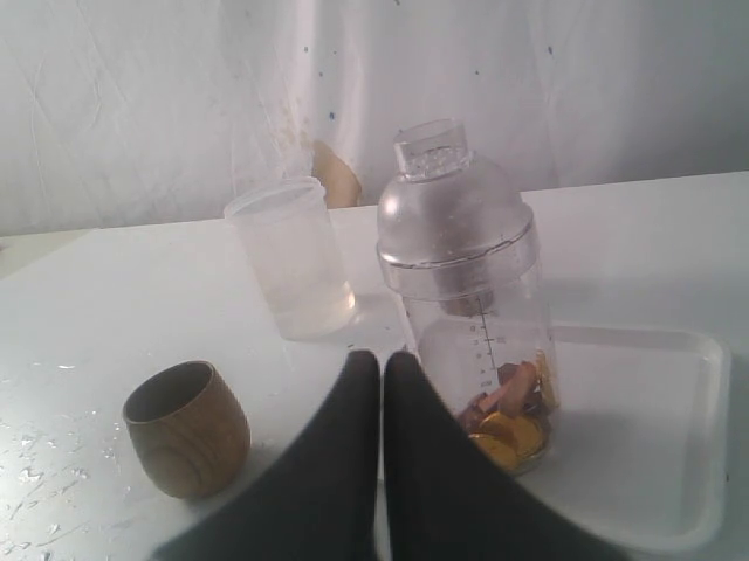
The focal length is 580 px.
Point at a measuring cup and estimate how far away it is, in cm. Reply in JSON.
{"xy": [468, 304], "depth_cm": 29.9}
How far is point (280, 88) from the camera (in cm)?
95.3
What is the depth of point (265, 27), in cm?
91.0
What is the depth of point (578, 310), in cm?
48.4
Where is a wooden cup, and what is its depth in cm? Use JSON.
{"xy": [189, 427], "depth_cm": 38.3}
